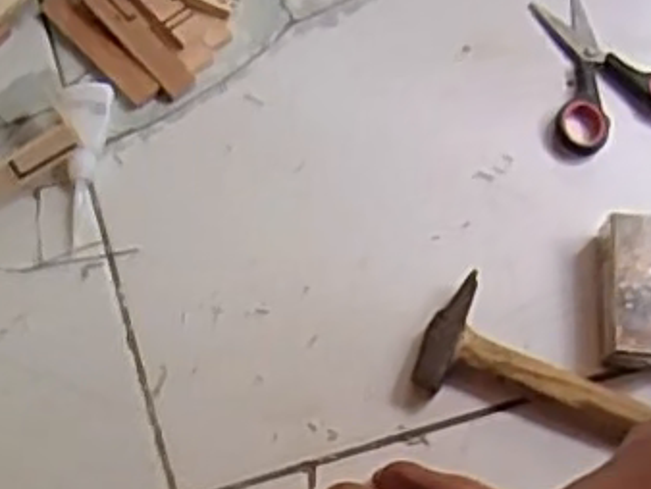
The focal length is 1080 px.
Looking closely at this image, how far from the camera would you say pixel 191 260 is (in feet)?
1.961

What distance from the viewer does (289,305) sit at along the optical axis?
588 millimetres

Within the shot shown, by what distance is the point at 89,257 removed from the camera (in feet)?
1.958

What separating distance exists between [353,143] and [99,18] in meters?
0.174

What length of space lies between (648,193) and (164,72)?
0.947ft

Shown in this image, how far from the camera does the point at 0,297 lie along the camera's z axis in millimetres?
582

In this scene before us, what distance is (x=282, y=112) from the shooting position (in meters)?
0.645

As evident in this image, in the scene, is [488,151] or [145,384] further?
[488,151]

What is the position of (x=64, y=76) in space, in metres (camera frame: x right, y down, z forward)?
(-0.160, -0.103, 0.651)

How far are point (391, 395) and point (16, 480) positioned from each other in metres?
0.199

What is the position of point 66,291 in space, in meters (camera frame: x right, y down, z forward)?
(-0.144, 0.026, 0.587)

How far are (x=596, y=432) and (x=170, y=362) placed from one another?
222mm

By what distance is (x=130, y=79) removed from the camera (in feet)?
2.110

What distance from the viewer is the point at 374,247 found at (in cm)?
60.6

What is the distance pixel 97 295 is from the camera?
1.930 ft

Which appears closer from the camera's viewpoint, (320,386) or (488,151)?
(320,386)

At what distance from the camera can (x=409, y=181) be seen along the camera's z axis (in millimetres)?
625

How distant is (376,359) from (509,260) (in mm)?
95

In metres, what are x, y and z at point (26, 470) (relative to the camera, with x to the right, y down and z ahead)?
(-0.154, 0.116, 0.540)

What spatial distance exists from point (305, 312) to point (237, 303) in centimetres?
3.7
